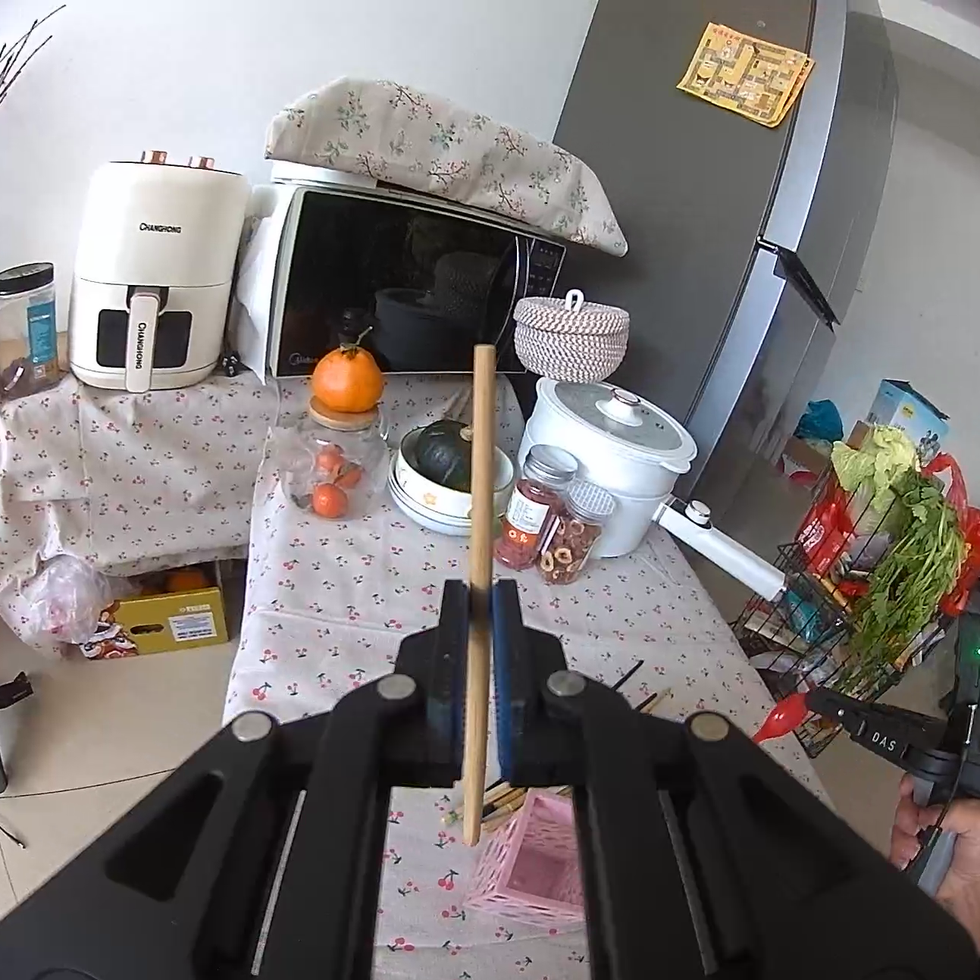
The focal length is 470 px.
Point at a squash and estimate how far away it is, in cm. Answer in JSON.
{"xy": [446, 443], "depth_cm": 56.2}
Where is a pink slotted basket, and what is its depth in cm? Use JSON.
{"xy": [526, 877], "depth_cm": 25.0}
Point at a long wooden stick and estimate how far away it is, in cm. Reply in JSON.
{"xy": [483, 354], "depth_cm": 13.8}
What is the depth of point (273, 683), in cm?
34.1
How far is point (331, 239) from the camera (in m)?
0.478
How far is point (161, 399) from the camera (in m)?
0.495
